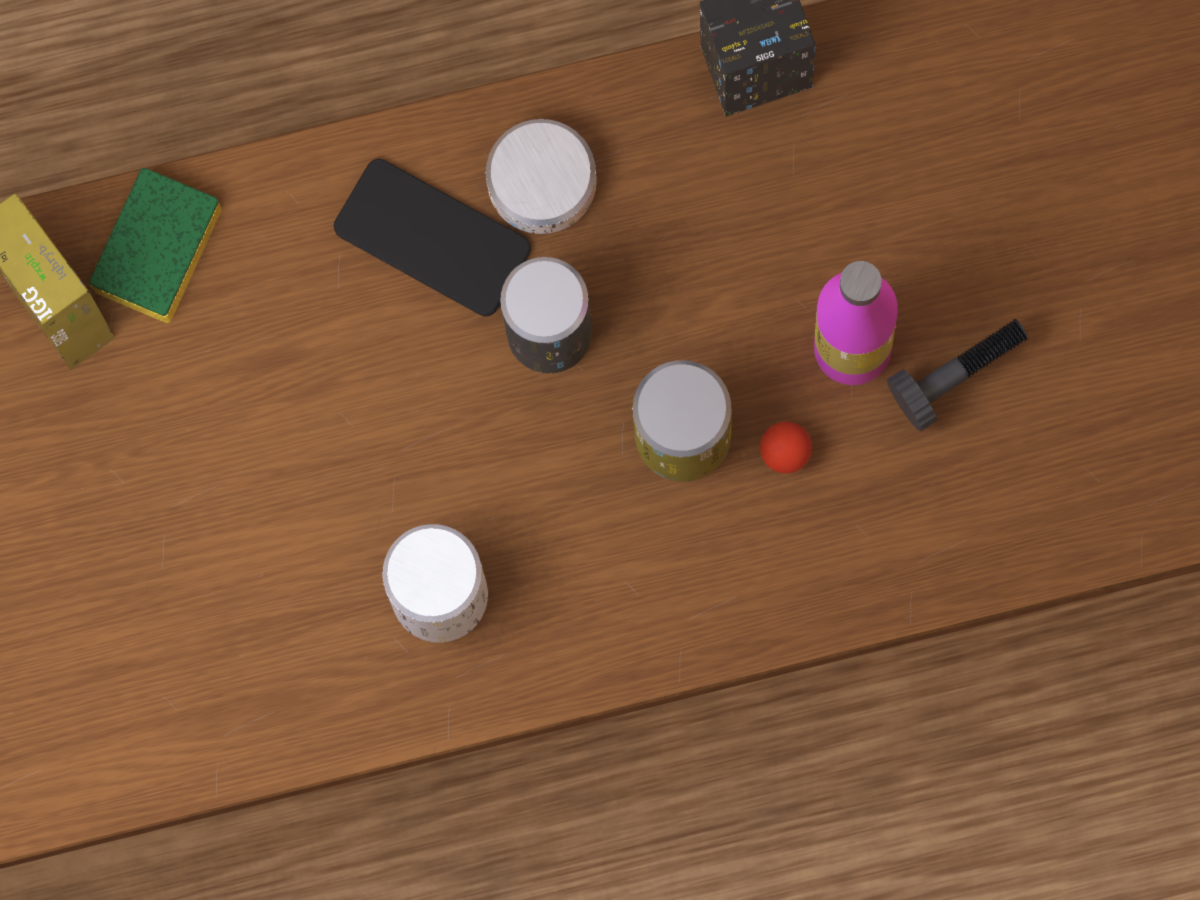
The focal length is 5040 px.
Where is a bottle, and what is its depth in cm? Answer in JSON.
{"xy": [855, 325], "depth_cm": 372.8}
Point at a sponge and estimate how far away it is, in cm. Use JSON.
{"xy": [155, 245], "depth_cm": 389.1}
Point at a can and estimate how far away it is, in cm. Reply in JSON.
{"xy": [541, 176], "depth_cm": 389.2}
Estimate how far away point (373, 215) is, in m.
3.917
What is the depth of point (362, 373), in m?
3.902
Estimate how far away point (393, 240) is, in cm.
391.3
